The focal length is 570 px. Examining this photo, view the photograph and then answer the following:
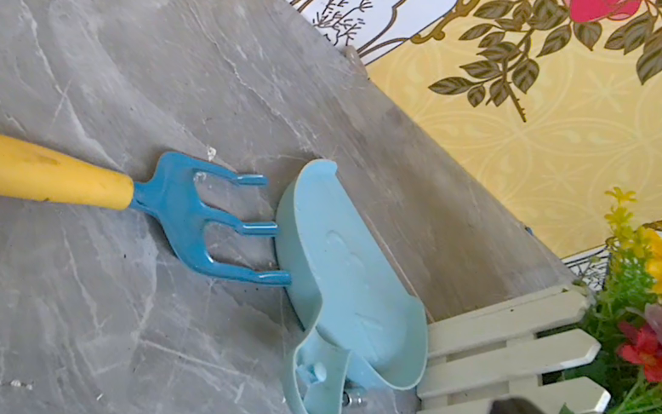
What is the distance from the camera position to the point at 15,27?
0.881 ft

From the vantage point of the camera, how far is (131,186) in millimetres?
273

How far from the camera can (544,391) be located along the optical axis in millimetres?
398

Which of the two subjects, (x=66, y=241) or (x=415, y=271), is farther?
(x=415, y=271)

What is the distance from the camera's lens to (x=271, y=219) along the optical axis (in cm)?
38.5

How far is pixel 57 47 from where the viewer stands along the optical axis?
0.941ft

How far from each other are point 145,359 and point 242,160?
152mm

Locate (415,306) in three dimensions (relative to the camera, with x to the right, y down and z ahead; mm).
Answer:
(58, 66, 473)

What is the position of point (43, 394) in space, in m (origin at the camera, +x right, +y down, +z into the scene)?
(-0.116, 0.071, 0.226)

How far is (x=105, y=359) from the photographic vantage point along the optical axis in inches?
9.97

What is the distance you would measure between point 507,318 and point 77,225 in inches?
11.52

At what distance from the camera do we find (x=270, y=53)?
468 millimetres

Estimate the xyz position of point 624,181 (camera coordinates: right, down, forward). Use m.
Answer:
(0.336, -0.038, 0.775)

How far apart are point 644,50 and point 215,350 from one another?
535 millimetres

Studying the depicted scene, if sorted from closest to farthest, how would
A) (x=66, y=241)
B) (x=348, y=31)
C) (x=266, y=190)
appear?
(x=66, y=241)
(x=266, y=190)
(x=348, y=31)

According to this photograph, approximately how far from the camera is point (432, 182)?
24.61 inches

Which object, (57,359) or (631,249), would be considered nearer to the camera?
(57,359)

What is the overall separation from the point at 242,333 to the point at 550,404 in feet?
0.618

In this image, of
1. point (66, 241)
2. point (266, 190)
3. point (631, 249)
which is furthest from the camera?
point (266, 190)

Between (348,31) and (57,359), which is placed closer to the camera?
(57,359)

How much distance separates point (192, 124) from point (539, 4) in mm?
391

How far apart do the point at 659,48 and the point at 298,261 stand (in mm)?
469

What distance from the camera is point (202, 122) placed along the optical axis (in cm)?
36.5
